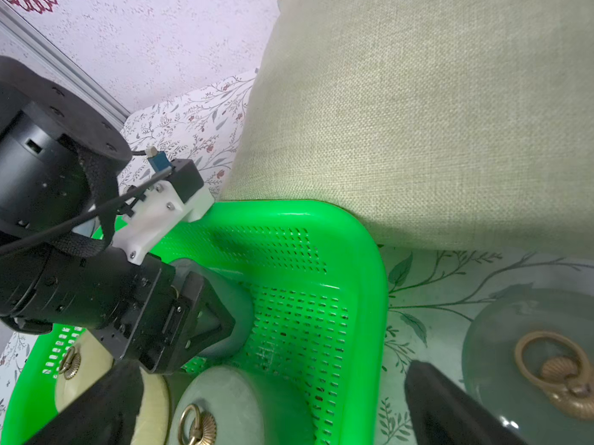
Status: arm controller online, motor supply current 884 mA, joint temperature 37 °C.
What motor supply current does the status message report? The motor supply current is 884 mA.
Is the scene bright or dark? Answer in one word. Bright
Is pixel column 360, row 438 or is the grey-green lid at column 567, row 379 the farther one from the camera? Pixel column 360, row 438
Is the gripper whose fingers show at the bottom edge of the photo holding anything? No, its two dark fingers are apart and don't appear to be holding anything.
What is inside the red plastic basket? The basket is green, not red, and it holds rounded objects with gold-coloured rings on top.
